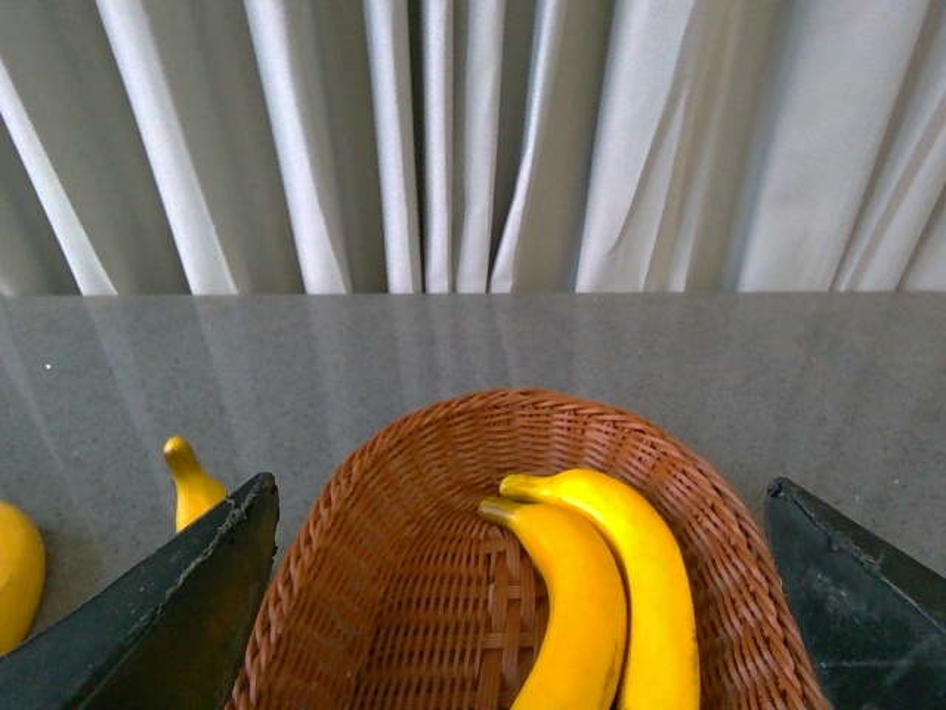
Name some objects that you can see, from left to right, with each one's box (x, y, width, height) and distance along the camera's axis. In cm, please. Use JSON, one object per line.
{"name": "white curtain", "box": [0, 0, 946, 294], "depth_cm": 58.6}
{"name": "yellow banana", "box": [164, 436, 64, 96], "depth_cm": 32.8}
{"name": "brown wicker basket", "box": [229, 389, 599, 321], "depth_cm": 33.9}
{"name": "yellow banana", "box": [479, 497, 148, 213], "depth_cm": 26.0}
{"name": "yellow banana", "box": [501, 469, 198, 241], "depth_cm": 25.5}

